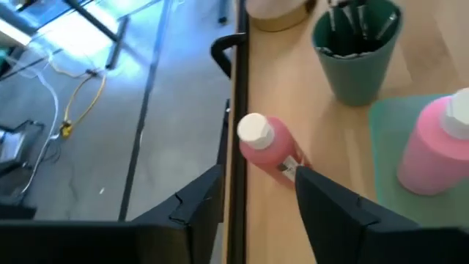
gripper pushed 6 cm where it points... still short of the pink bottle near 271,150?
Yes
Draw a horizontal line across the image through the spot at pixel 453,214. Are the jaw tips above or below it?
Above
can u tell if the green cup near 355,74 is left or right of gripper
Right
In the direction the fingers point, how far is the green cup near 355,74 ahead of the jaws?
168 mm
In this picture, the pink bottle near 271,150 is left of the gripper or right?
Right
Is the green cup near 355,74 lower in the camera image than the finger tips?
No
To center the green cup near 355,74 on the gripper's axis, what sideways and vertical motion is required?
119 mm right, 29 mm up
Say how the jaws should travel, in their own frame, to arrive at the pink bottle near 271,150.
21 mm right, 33 mm down, 102 mm forward
